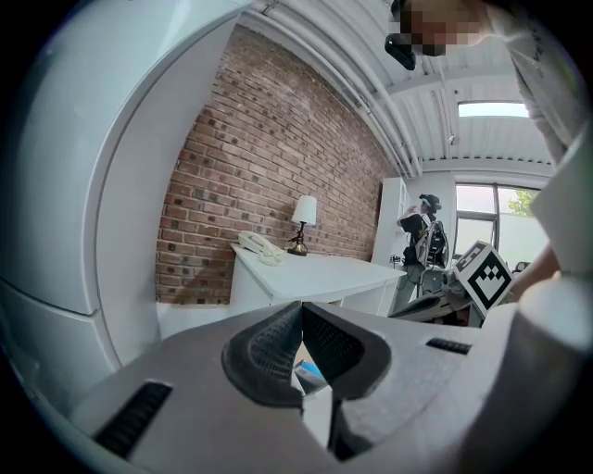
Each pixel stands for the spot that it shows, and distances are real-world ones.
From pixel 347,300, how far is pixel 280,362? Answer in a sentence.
The distance is about 1107 millimeters.
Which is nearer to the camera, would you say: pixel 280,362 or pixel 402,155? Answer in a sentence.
Pixel 280,362 is closer.
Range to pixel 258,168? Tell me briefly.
782 millimeters, roughly.
